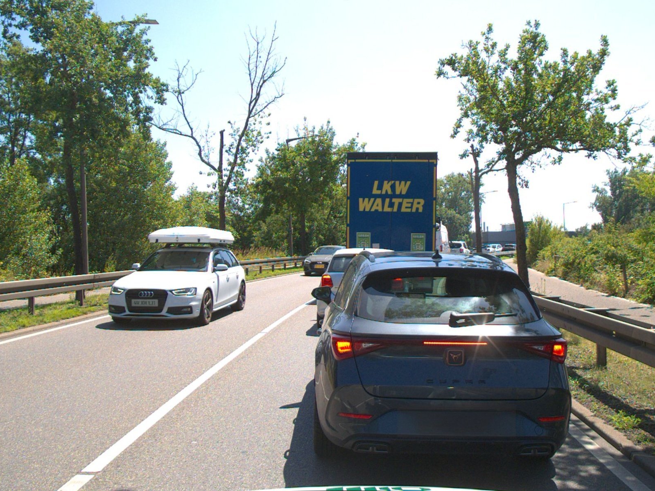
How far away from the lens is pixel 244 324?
41.2 feet

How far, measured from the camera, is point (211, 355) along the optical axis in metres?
9.14

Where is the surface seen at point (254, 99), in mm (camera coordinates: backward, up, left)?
(-28109, 5923, 3088)

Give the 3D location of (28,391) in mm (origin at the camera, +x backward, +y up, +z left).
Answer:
(-6897, -1434, 3086)

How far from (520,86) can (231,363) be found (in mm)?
9168

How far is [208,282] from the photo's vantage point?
42.5 ft

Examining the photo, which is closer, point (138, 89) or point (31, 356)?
point (31, 356)

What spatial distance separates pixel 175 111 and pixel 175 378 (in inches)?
800

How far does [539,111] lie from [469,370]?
11.4 meters

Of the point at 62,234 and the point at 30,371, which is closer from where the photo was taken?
the point at 30,371

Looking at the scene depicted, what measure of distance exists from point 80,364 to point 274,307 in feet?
25.4

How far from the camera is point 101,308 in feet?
47.6

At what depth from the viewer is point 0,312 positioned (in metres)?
14.1

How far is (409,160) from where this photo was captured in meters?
18.7

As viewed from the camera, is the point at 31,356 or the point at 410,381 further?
the point at 31,356

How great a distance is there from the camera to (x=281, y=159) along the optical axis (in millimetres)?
38124

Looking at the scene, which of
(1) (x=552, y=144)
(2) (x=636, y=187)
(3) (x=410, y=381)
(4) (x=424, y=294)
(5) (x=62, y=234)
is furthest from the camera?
(5) (x=62, y=234)

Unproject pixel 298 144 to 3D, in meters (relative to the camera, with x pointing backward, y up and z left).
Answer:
(-39.34, 5.75, 1.72)

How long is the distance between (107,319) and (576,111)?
11.7 meters

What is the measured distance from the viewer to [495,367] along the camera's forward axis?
3.83 meters

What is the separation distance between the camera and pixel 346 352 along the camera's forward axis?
13.3 feet

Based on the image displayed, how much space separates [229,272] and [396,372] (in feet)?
35.1

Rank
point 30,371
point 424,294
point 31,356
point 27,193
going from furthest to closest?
point 27,193, point 31,356, point 30,371, point 424,294
